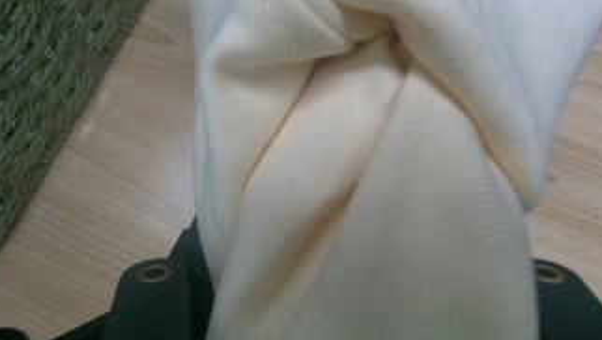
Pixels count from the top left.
Q: Now find how far the spot at pixel (96, 129) is from the cloth at (382, 185). Measure in cm. Leave out the unit.
A: 14.4
Q: Who's farther from the camera here, the spot at pixel (163, 307) or the spot at pixel (71, 290)?
A: spot at pixel (71, 290)
Q: Please determine whether the spot at pixel (96, 129) is closer to the camera than the cloth at (382, 185).
A: No.
Q: Work out how far the spot at pixel (107, 234) is from the camera's viewpoint. Measure in cm. Leave out the unit.
A: 15.5
